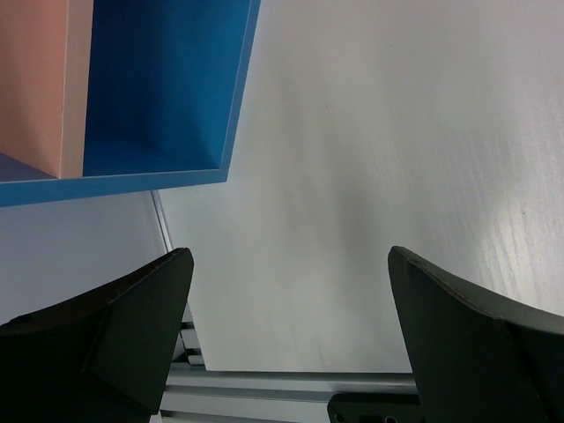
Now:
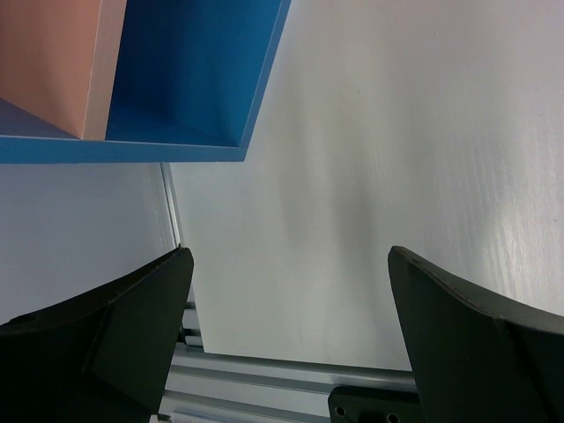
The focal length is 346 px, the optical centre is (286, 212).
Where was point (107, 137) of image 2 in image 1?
[85, 174]
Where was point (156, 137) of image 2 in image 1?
[135, 168]
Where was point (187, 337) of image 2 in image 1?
[189, 357]
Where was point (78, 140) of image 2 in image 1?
[56, 179]
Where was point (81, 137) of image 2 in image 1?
[59, 177]
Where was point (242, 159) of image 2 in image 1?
[225, 180]
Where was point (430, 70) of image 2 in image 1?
[391, 79]
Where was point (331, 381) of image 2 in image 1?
[330, 388]
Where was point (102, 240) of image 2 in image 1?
[99, 268]
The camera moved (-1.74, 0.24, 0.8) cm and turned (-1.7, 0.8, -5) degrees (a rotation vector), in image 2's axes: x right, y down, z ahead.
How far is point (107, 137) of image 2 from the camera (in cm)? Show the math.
In image 1: (85, 174)
Lens distortion: small
Without the rotation = (85, 174) rotated by (1.7, -0.8, 5) degrees = (82, 145)
Disparity in x = 82 − 107 = -25 px
Pixels from centre = 82 − 286 = -204 px
Depth = (focal length × move right − pixels from centre × move ahead) / disparity = (346 × (-1.74) − (-204) × 0.8) / (-25) = (-602.04 − (-163.2)) / (-25) = -438.84 / (-25) = 17.6 cm
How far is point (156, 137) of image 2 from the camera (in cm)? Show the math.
In image 1: (135, 168)
Lens distortion: small
Without the rotation = (135, 168) rotated by (1.7, -0.8, 5) degrees = (133, 144)
Disparity in x = 133 − 156 = -23 px
Pixels from centre = 133 − 286 = -153 px
Depth = (focal length × move right − pixels from centre × move ahead) / disparity = (346 × (-1.74) − (-153) × 0.8) / (-23) = (-602.04 − (-122.4)) / (-23) = -479.64 / (-23) = 20.9 cm
